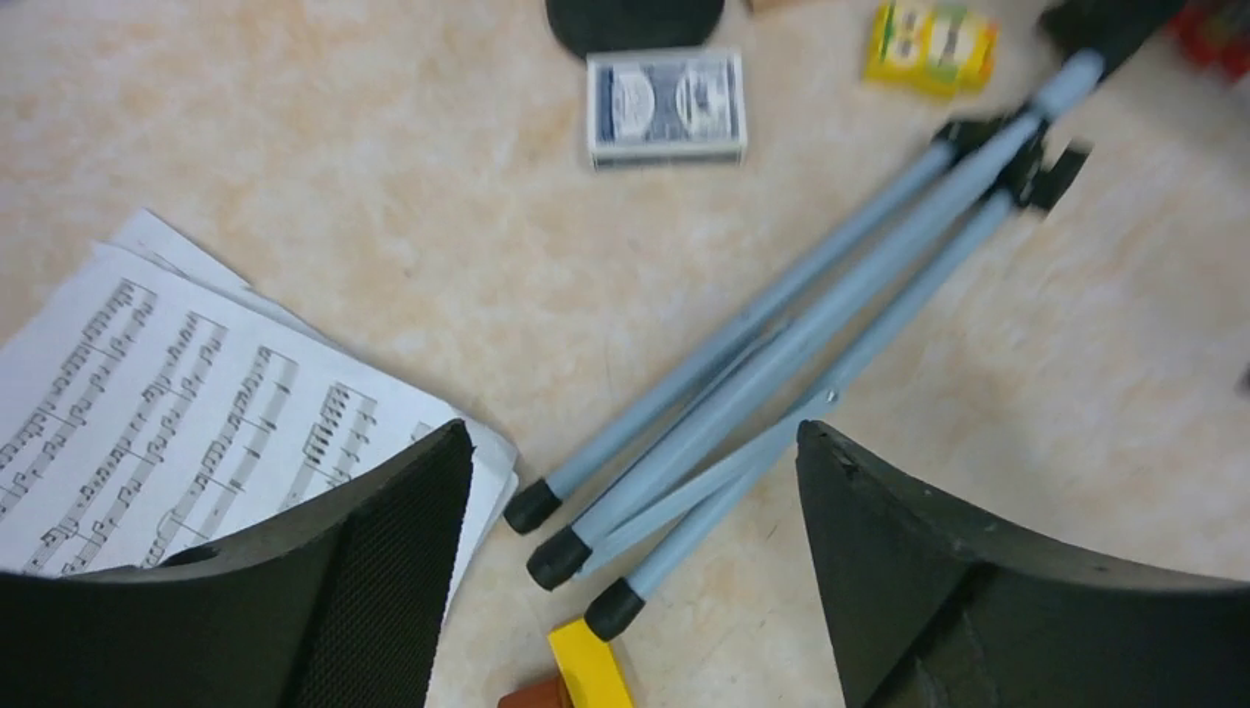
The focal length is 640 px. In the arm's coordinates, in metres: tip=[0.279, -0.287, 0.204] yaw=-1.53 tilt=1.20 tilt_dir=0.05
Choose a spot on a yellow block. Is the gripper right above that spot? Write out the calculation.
Yellow block: pixel (584, 652)
Going straight down, the gripper lands at: (643, 501)
Gap right in the image ≈ -0.028 m
Gap up in the image ≈ -0.066 m
Image right, in the arm's axes = (cos(yaw), sin(yaw)) = (cos(-1.53), sin(-1.53)) = (0.041, -0.999)
Image up, in the arm's axes = (-sin(yaw), cos(yaw)) = (0.999, 0.041)
Move = gap right × image right + gap up × image up = -0.028 × (0.041, -0.999) + (-0.066) × (0.999, 0.041) = (-0.067, 0.025) m
New position = tip + move = (0.279, -0.287) + (-0.067, 0.025) = (0.212, -0.262) m
Distance to move = √((-0.067)² + 0.025²) = 0.072 m
Lined up (within 0.02 m)? 0.072 ≥ 0.02, so no
